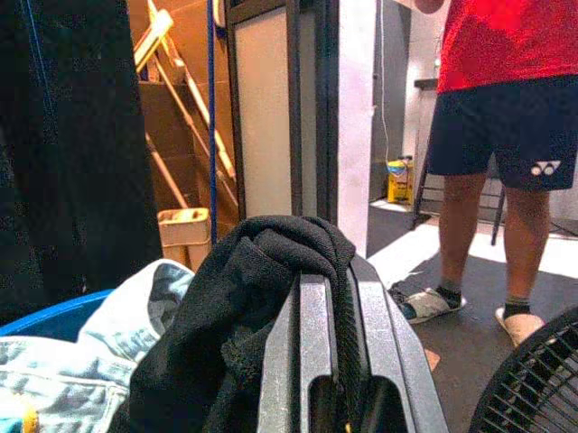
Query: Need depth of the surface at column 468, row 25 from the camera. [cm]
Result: Close to 91.1 cm.
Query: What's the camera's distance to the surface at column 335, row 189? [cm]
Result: Approximately 111.7 cm.
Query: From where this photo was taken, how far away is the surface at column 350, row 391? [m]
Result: Close to 0.073 m.
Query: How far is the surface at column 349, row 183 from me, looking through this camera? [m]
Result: Close to 1.175 m.
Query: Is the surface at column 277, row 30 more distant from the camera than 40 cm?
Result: Yep.
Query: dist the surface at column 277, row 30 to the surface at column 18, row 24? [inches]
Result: Estimated: 30.3 in.
